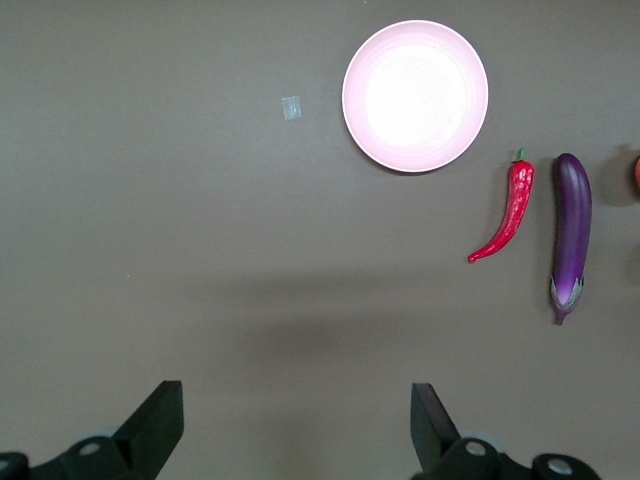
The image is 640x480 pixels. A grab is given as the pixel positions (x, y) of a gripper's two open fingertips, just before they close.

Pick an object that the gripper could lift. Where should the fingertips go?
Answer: [[540, 242], [594, 242]]

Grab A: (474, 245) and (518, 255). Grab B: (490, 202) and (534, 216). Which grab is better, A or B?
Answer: B

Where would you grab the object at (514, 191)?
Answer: [[497, 206], [526, 214]]

